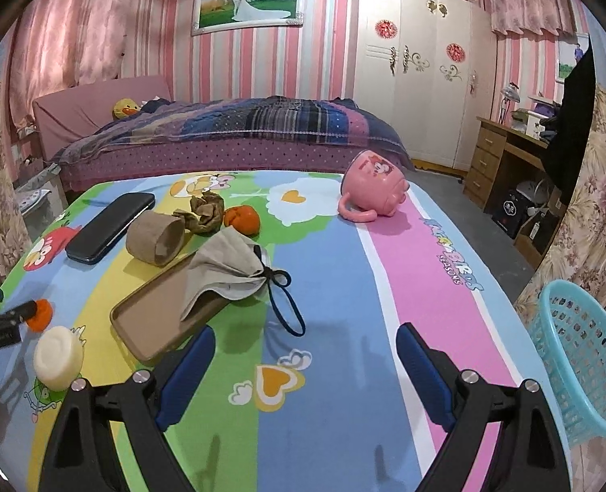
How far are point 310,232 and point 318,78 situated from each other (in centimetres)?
285.7

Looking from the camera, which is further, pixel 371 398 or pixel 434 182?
pixel 434 182

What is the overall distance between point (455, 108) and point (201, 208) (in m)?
2.730

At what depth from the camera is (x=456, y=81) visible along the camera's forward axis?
174.6 cm

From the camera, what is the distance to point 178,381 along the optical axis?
0.069 metres

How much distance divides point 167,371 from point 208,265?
0.131 meters

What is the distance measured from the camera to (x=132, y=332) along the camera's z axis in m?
0.154

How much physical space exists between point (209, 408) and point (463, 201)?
2.193 meters

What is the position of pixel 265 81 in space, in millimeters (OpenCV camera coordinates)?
(-436, -1929, 2427)

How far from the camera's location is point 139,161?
1.016 m

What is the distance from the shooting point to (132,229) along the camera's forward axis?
219 millimetres

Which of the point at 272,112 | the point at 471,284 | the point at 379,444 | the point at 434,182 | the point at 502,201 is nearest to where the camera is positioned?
the point at 379,444

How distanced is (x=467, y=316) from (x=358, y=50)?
8.002 ft

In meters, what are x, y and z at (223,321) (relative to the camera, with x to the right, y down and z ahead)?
(-0.061, 0.058, 0.179)

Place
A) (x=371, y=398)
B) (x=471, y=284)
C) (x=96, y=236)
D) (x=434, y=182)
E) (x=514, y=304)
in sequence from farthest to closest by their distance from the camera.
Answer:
(x=434, y=182) → (x=514, y=304) → (x=96, y=236) → (x=471, y=284) → (x=371, y=398)

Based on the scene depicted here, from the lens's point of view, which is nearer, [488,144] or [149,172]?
[149,172]

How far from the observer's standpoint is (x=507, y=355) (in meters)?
0.148

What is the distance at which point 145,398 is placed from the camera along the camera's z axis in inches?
2.16

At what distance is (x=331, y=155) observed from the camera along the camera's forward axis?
0.999 meters

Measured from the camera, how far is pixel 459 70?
1.672 meters

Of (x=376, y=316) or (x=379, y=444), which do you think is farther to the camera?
(x=376, y=316)

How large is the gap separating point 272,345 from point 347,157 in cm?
96.9

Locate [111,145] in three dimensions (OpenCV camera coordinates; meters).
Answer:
(-1.020, -0.548, 0.961)
